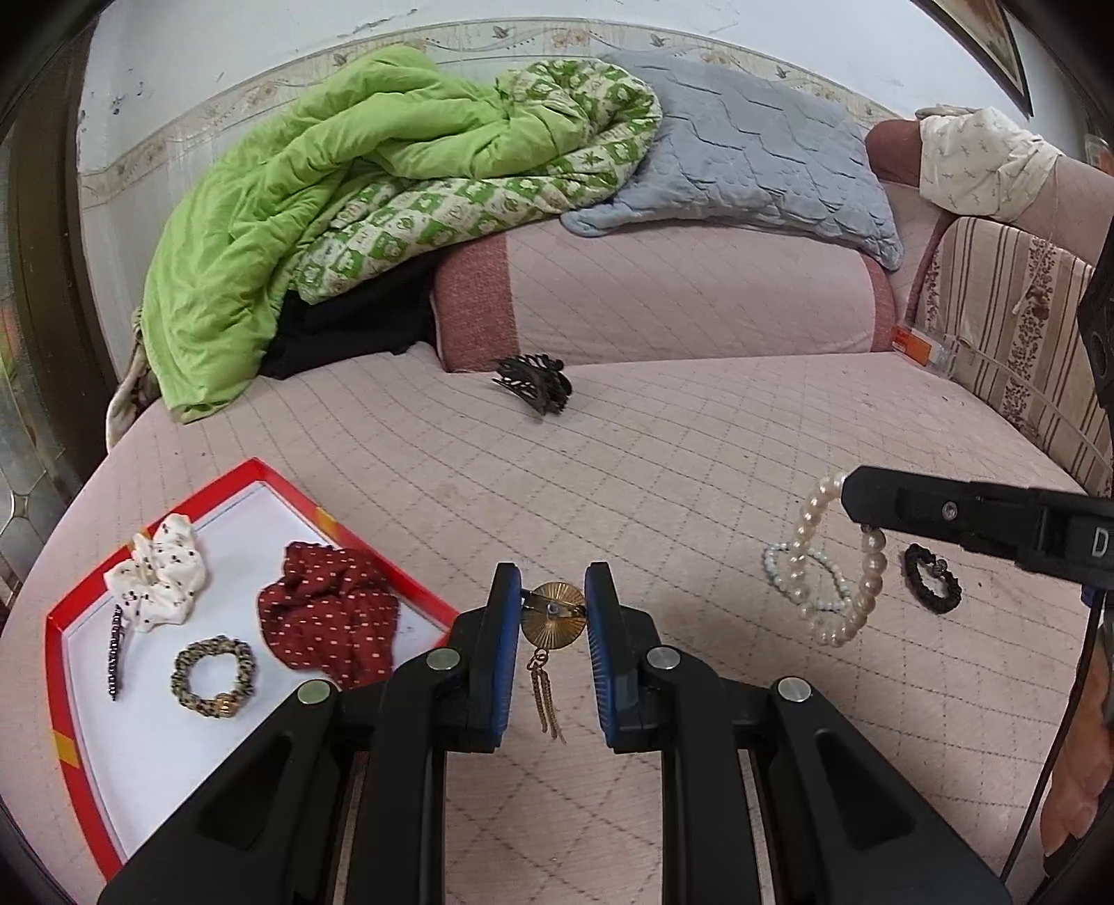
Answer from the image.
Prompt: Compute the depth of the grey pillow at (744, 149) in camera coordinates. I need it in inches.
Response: 18.7

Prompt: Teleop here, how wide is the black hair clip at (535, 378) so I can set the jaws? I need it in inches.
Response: 2.0

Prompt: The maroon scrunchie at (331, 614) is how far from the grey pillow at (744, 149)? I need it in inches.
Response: 29.4

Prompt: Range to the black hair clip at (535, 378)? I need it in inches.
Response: 15.8

